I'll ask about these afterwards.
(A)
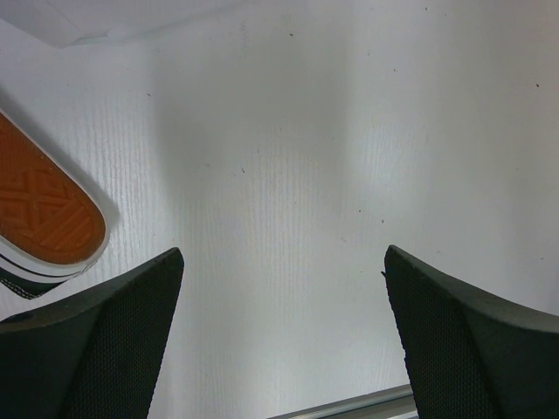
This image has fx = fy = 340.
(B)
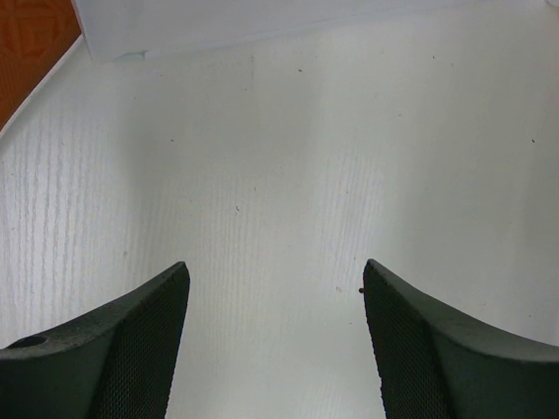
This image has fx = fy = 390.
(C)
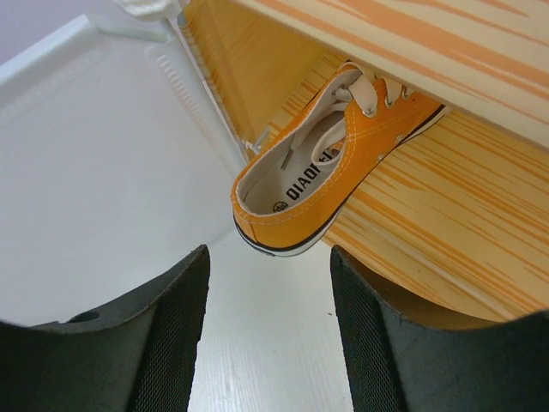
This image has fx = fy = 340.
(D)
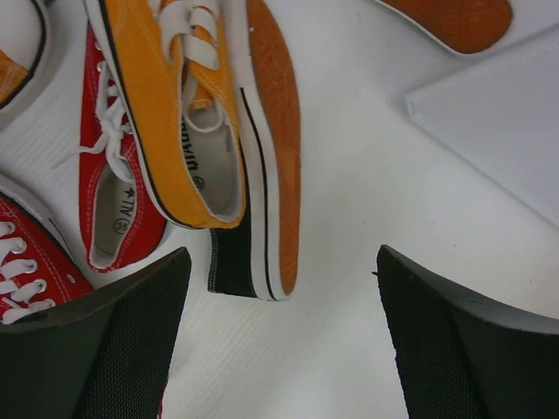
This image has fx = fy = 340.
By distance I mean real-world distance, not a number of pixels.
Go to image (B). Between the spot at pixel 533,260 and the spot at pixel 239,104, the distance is 38 cm.
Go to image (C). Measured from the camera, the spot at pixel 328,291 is 39 cm away.
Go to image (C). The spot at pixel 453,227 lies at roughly 24 cm from the camera.
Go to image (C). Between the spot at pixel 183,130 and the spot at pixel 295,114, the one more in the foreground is the spot at pixel 183,130.
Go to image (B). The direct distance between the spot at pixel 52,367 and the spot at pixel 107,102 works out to 22 cm.
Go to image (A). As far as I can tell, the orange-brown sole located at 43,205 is 20 cm from the camera.
